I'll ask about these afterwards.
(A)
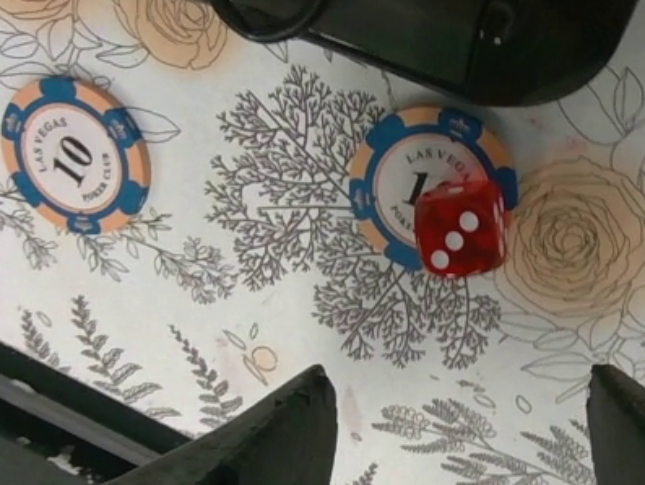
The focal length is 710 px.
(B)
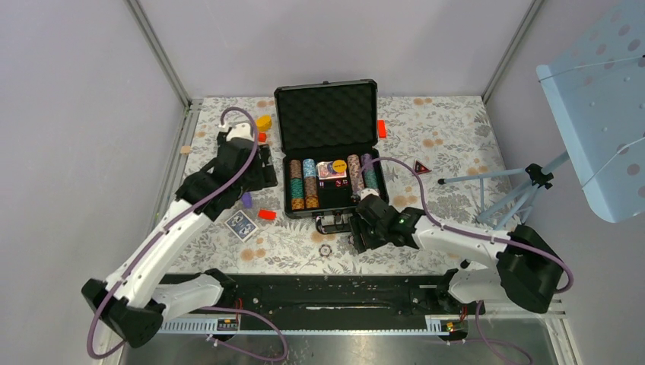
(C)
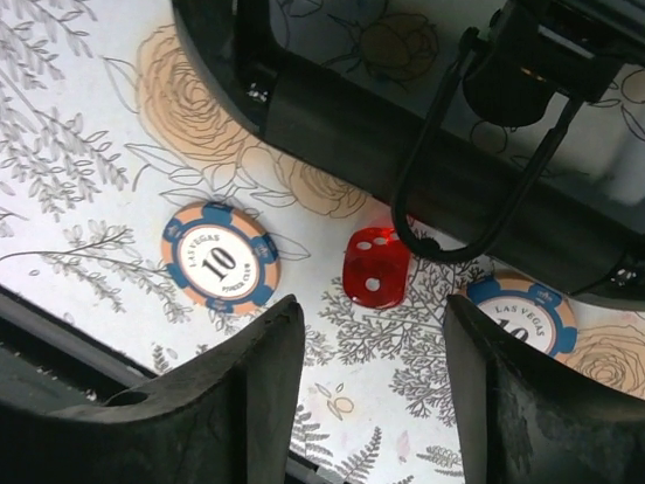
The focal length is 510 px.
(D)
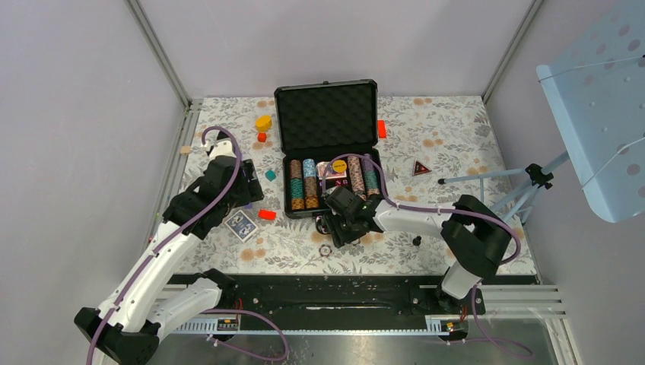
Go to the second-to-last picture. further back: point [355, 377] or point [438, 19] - point [355, 377]
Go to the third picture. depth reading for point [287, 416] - 12.3 centimeters
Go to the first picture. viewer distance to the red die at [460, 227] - 14.5 centimeters
